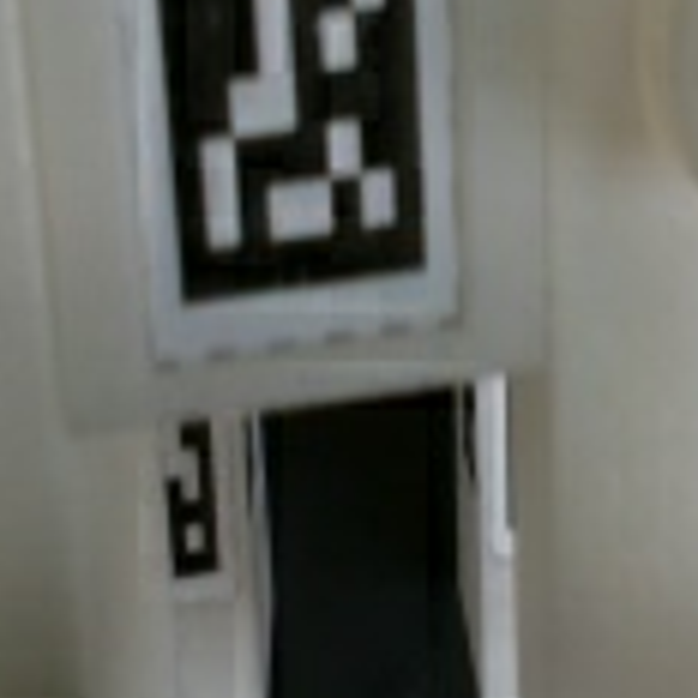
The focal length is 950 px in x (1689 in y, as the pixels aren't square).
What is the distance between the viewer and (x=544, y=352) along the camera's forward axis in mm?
78

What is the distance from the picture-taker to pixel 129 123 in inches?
3.00

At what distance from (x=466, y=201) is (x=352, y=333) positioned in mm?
11

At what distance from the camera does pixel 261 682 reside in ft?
0.56

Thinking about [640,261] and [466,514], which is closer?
[640,261]

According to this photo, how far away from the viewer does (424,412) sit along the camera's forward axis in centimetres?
18.2

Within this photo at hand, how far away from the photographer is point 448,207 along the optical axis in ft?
0.25

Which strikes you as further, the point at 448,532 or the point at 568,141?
the point at 448,532

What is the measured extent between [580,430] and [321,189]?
0.02 meters

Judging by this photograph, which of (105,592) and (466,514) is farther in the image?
(466,514)

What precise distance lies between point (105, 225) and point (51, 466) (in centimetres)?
1.2

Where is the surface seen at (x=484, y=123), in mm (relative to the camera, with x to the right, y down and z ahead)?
(11, -10, 75)

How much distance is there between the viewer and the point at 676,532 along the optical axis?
79mm

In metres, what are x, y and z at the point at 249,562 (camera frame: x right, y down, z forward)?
(-0.017, 0.020, 0.165)

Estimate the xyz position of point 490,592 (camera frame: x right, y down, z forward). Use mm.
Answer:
(24, 23, 160)

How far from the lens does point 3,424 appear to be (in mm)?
73

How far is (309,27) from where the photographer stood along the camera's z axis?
0.07 meters

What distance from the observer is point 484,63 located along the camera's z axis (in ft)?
0.24
